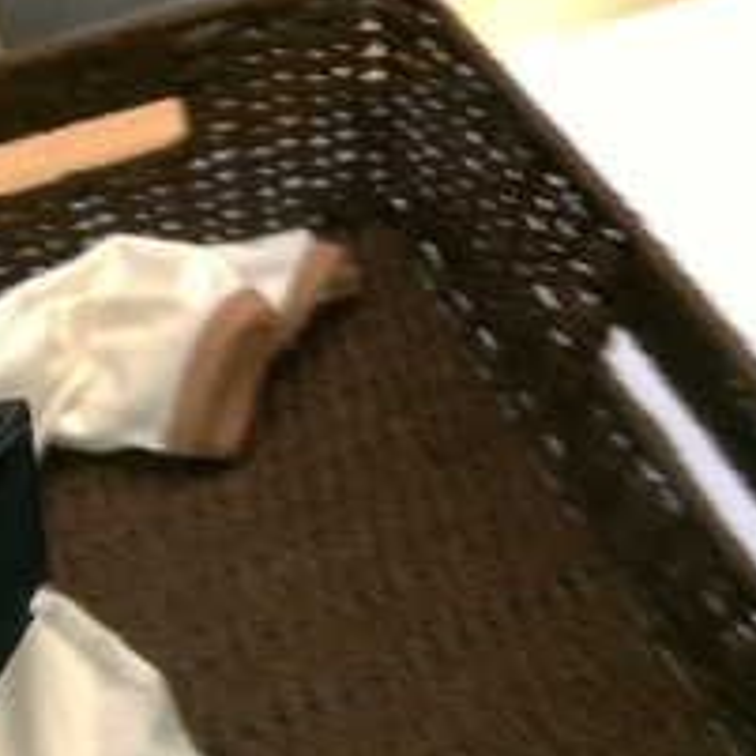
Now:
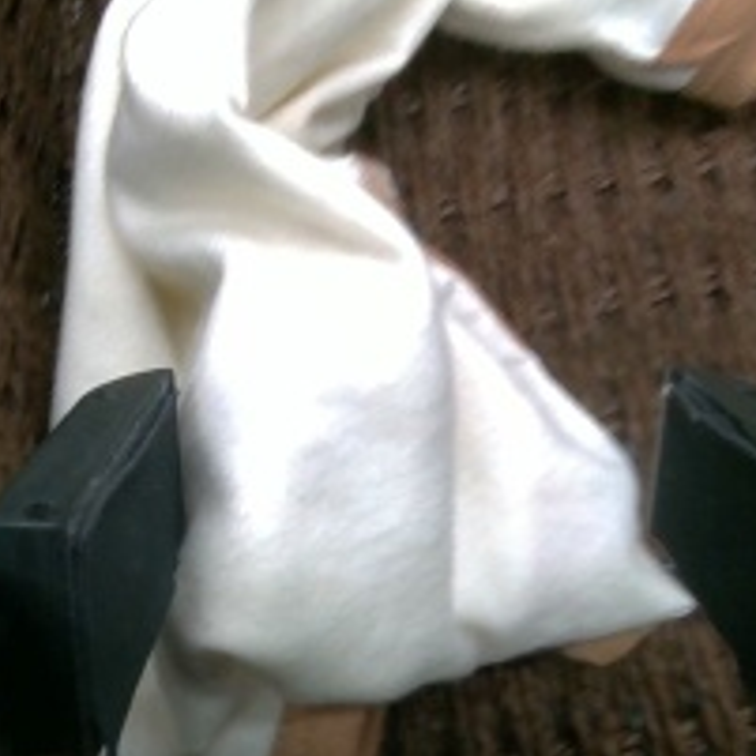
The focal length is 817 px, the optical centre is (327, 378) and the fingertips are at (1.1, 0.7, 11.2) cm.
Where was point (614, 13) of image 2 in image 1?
[134, 430]
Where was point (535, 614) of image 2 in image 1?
out of view
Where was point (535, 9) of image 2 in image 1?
[96, 434]
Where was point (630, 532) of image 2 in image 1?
[159, 725]
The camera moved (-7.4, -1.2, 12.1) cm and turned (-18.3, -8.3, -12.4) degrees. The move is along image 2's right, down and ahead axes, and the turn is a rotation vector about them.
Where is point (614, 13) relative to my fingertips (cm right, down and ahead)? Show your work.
Match in image 1: (134, 430)
Lens distortion: small
Corrected for the turn = (134, 430) rotated by (18.3, 8.3, 12.4) degrees = (273, 137)
Parallax in x = 273 - 614 = -341 px
Pixels from centre = 273 - 327 = -54 px
Depth = (focal length × move right - pixels from centre × move ahead) / parallax = (817 × (-7.4) - (-54) × 12.1) / (-341) = (-6045.8 - (-653.4)) / (-341) = -5392.4 / (-341) = 15.8 cm
Right of the camera = (x - centre x) × depth / focal length = (614 - 327) × 15.8 / 817 = 5.6 cm
Down from the camera = (y - centre y) × depth / focal length = (13 - 378) × 15.8 / 817 = -7.1 cm
From the fingertips = (right, down, depth) - fingertips = (5.6, -7.1, 15.8) - (1.1, 0.7, 11.2) = (4.5, -7.8, 4.6) cm
Would closing now pinch that exact spot? no
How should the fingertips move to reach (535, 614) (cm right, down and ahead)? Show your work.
Match in image 1: out of view, so can't triangulate
Estimated depth ≈ 11.8 cm
Right of the camera = (x - centre x) × depth / focal length = (535 - 327) × 11.8 / 817 = 3.0 cm
Down from the camera = (y - centre y) × depth / focal length = (614 - 378) × 11.8 / 817 = 3.4 cm
From the fingertips = (right, down, depth) - fingertips = (3.0, 3.4, 11.8) - (1.1, 0.7, 11.2) = (1.9, 2.7, 0.6) cm
Would closing now pinch that exact spot? no
